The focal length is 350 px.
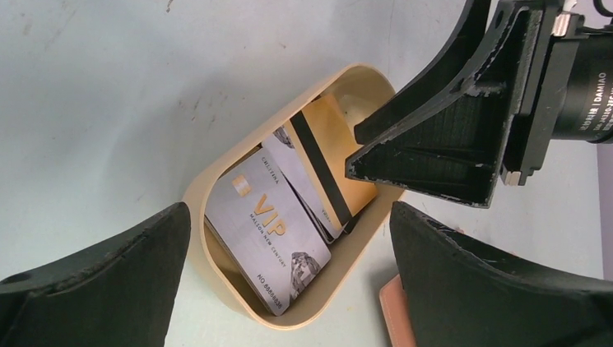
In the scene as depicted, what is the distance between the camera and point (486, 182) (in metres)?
0.189

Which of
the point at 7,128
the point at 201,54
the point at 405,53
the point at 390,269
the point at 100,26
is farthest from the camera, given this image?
the point at 405,53

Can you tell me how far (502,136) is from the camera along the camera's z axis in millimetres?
176

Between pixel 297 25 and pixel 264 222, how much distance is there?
0.534ft

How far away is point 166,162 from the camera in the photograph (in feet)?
0.658

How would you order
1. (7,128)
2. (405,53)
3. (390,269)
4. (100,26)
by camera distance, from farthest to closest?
(405,53) → (390,269) → (100,26) → (7,128)

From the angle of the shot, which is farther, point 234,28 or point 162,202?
point 234,28

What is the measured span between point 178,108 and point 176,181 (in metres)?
0.044

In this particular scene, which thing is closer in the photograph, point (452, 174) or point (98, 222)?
point (98, 222)

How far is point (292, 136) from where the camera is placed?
0.230 meters

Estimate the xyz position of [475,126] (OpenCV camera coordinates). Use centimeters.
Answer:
(8.7, -2.5, 18.6)

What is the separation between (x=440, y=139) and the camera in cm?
19.3

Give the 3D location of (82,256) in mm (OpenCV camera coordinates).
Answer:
(-57, 21, 88)

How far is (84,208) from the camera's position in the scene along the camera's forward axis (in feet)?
0.565

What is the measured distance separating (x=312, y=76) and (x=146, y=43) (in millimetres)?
127

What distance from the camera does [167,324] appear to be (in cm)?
12.1

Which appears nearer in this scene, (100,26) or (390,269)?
(100,26)

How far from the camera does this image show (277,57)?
26.0 centimetres

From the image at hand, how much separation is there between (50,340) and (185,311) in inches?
5.69

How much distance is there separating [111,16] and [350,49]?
19.3 centimetres

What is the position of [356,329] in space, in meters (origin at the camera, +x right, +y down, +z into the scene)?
(0.039, 0.121, 0.277)

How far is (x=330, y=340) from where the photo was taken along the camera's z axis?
0.259 metres

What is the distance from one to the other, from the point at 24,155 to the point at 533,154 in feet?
0.820
